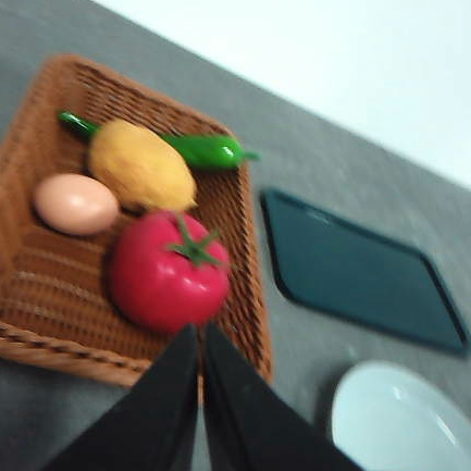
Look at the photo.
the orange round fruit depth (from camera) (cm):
37
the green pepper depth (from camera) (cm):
43
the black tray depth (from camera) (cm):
55
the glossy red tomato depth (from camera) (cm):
30
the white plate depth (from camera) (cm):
42
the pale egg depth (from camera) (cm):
34
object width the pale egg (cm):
6
